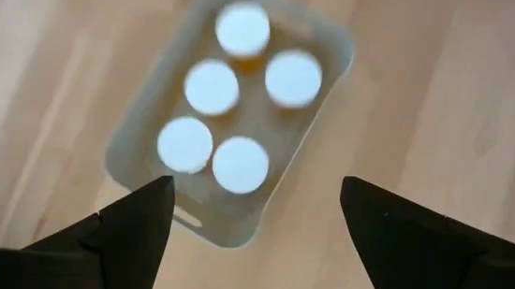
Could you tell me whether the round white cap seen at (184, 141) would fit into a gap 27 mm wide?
Nope
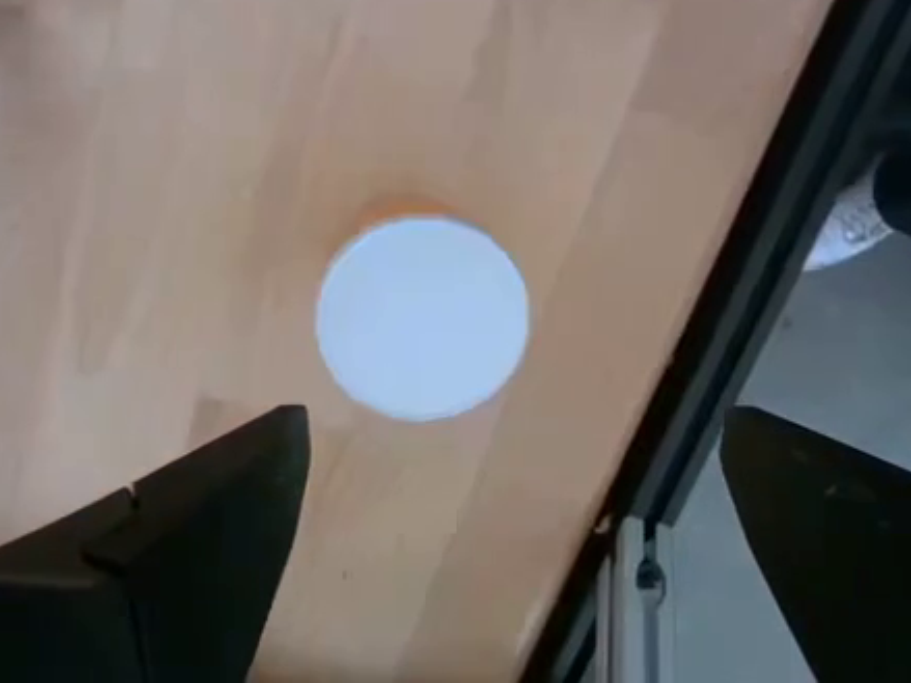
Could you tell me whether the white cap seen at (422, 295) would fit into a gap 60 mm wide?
Yep
